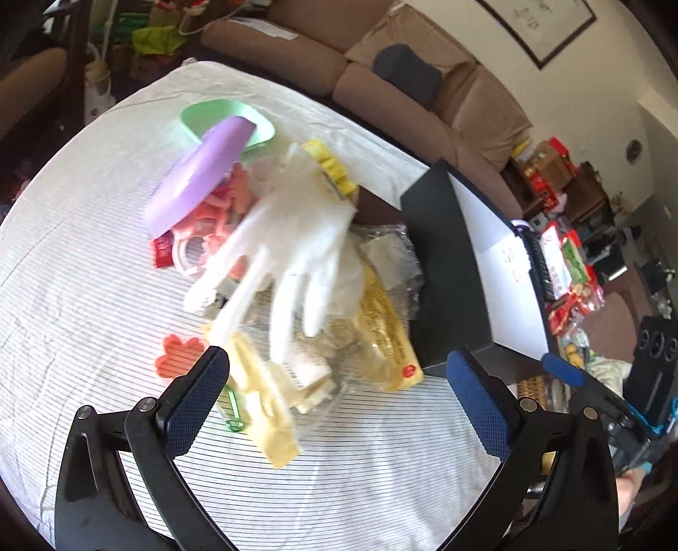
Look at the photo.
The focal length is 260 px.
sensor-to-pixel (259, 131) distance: 348mm
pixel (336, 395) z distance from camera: 203mm
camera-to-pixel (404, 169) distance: 552mm
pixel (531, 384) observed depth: 366mm
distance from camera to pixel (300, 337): 200mm
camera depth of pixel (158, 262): 205mm
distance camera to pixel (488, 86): 1070mm
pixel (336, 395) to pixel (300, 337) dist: 60mm
